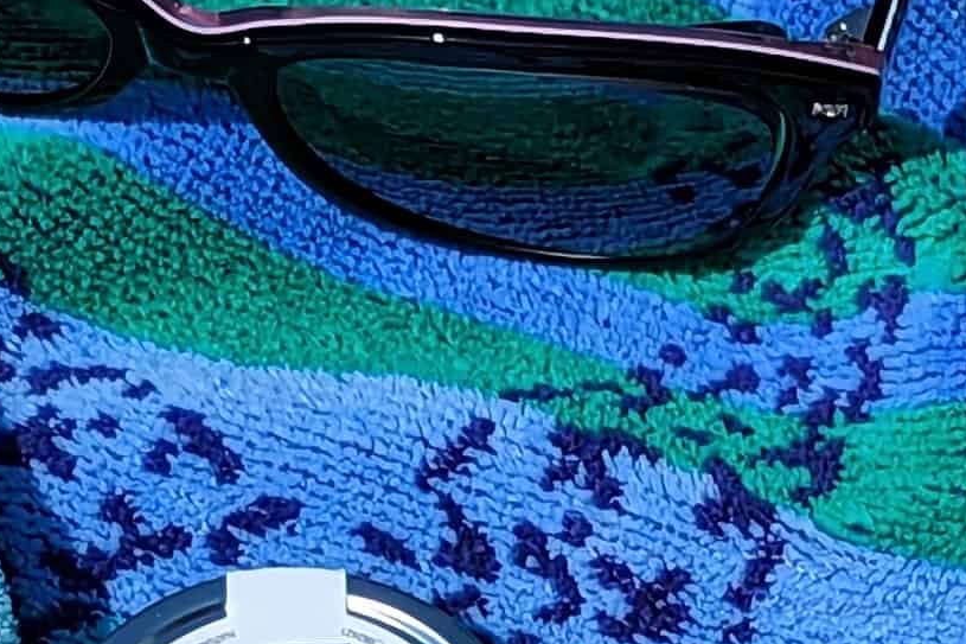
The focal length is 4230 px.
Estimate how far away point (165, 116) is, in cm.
50.7
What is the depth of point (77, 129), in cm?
50.7
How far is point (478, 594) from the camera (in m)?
0.49
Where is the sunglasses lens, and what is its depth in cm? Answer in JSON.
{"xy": [538, 152], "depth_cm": 49.0}
